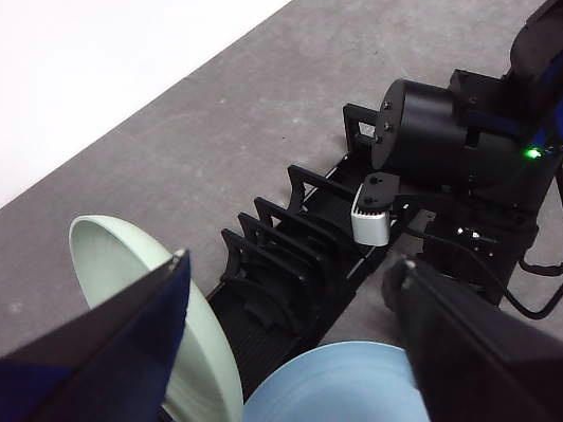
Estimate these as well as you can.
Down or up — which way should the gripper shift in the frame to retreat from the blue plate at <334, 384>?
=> up
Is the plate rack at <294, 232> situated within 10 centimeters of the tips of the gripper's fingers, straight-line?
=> no
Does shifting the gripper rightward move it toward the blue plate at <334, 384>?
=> yes
